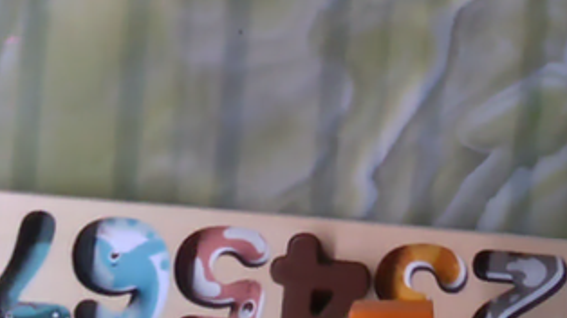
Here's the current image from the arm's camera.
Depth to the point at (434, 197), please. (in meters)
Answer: 0.325 m
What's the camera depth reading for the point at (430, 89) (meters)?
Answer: 0.322 m
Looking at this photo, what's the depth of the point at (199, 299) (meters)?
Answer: 0.338 m
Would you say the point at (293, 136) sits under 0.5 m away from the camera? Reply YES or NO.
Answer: YES
